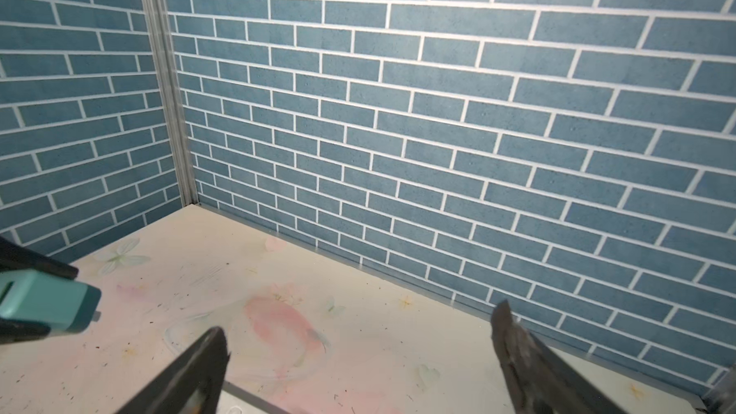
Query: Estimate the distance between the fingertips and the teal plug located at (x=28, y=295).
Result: 0.163m
